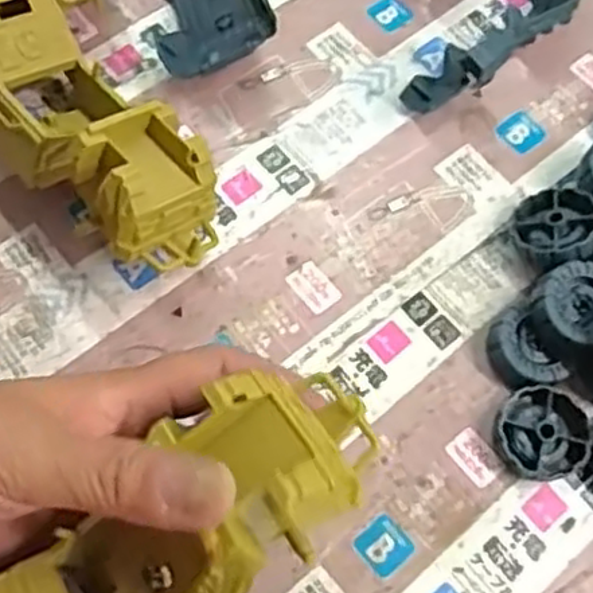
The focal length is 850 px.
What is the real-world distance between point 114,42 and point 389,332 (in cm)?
20.9

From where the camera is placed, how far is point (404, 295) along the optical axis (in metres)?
0.391

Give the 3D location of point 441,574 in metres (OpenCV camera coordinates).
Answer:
(0.059, 0.114, 0.349)

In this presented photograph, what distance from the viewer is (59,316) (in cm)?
37.6

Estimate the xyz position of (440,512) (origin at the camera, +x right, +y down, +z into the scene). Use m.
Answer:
(0.060, 0.091, 0.358)

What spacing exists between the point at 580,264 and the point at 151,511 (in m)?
0.228

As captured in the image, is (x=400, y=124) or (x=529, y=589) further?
(x=400, y=124)

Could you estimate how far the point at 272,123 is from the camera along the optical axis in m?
0.424

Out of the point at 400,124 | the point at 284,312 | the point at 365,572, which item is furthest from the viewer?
the point at 400,124

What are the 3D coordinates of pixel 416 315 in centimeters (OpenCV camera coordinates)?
(5.4, 0.9, 38.9)

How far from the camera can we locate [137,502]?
0.236 metres

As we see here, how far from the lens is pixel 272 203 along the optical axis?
0.407 m

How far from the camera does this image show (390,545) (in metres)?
0.351

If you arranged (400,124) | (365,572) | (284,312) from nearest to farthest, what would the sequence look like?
(365,572) → (284,312) → (400,124)

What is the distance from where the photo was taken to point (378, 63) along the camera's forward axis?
0.443 meters

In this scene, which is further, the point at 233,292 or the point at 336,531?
the point at 233,292

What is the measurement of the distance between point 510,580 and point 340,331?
0.411 ft

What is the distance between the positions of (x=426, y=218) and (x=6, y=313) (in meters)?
0.200

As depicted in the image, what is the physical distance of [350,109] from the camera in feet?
1.411

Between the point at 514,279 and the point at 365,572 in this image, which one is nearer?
the point at 365,572

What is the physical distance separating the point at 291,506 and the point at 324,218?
18.9cm

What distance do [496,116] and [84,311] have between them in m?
0.225

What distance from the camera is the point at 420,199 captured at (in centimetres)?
41.2
